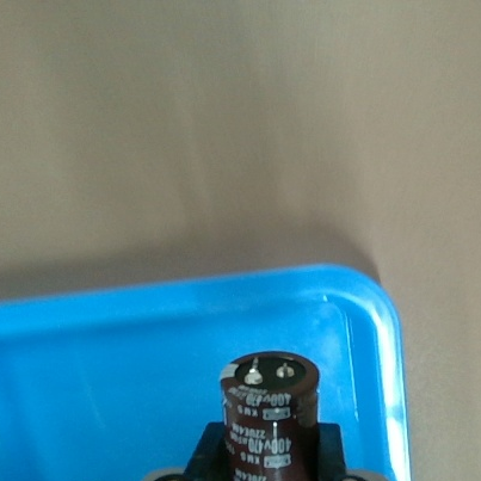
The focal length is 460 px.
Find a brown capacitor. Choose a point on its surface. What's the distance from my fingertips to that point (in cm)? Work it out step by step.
Where the fingertips would meet: at (272, 466), depth ≈ 16.4 cm
Brown capacitor: at (269, 387), depth ≈ 13.0 cm
Ahead = object depth - fingertip depth = 13.0 - 16.4 = -3.4 cm
Right of the fingertips ≈ 0.1 cm
Down from the fingertips ≈ -3.5 cm
Distance = √(ahead² + right² + down²) = √((-3.4)² + 0.1² + (-3.5)²) = 4.9 cm
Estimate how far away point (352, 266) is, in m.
0.247
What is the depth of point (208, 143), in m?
0.232
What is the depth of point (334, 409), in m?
0.264
